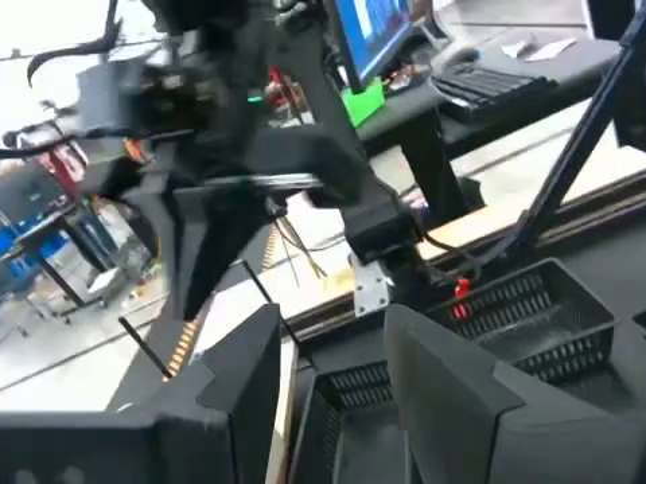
how far apart pixel <443, 241> and pixel <548, 283>
[millimetres]
Answer:
213 mm
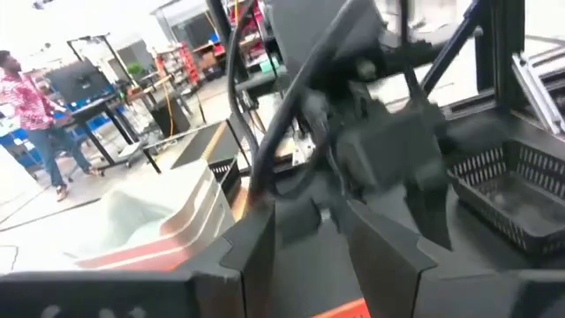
how far apart pixel <141, 133> and pixel <538, 176>
[millimetres]
Answer:
4265 mm
